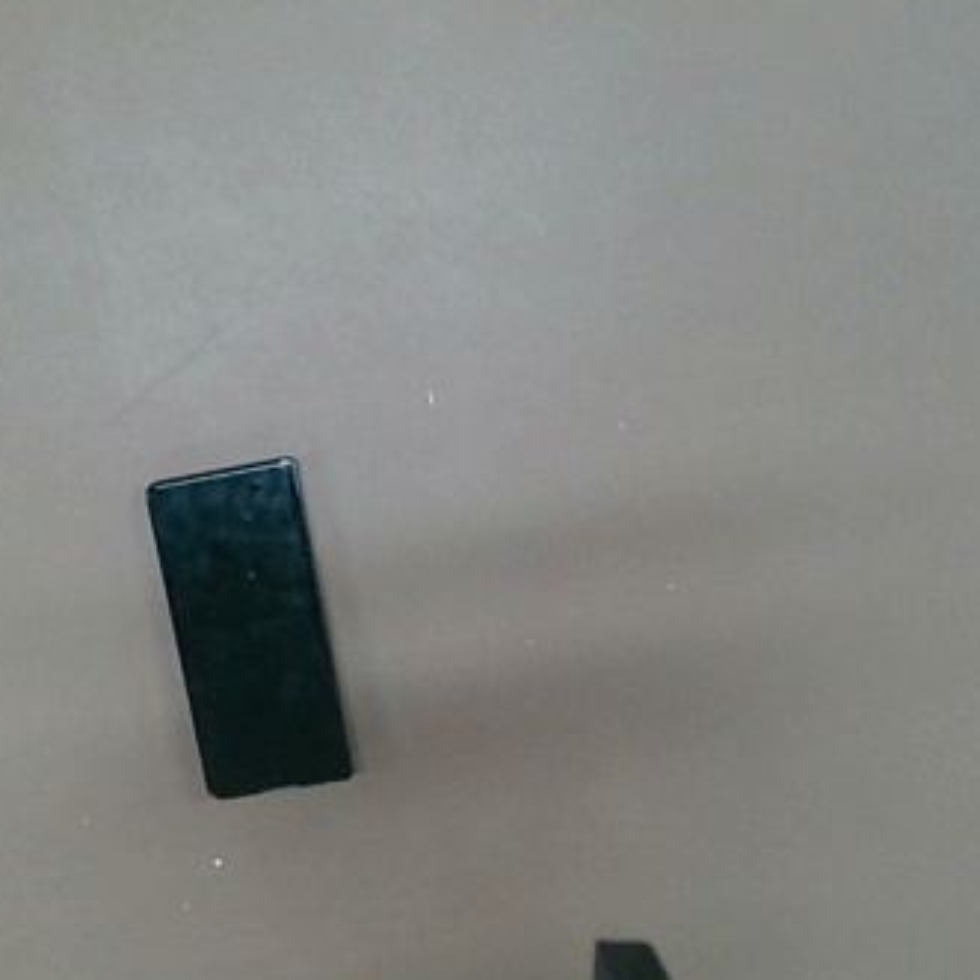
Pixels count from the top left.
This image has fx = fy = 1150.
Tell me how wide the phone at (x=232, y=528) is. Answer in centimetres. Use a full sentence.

The width across the phone at (x=232, y=528) works out to 7.2 centimetres.

